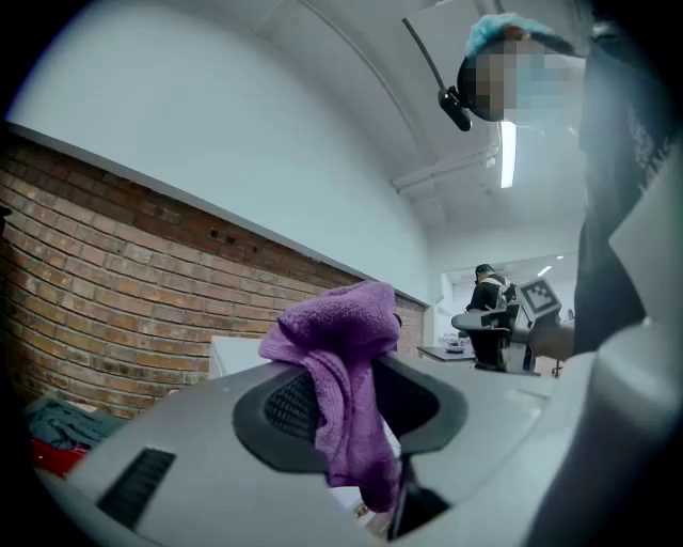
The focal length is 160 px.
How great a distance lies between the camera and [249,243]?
0.683 meters

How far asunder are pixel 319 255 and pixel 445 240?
308.6 cm

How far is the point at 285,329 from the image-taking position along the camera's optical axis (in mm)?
88

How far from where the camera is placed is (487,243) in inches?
95.87

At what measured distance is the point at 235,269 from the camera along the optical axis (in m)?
0.624

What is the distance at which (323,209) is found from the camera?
894 mm

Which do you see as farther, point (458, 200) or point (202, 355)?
point (458, 200)

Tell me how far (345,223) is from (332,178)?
318mm

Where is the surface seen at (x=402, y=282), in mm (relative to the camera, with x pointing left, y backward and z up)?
(-640, -1715, -117)

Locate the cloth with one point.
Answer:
(343, 368)

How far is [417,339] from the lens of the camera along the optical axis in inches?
95.07

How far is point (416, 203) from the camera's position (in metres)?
2.612

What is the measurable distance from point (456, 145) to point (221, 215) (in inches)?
103.89

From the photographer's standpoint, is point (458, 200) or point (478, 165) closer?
point (478, 165)

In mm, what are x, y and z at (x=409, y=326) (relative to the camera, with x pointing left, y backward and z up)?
(-914, -2131, -770)

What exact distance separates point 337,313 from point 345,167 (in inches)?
52.65

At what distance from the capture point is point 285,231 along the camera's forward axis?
68.6 centimetres

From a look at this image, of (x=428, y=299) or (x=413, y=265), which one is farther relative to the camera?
(x=428, y=299)
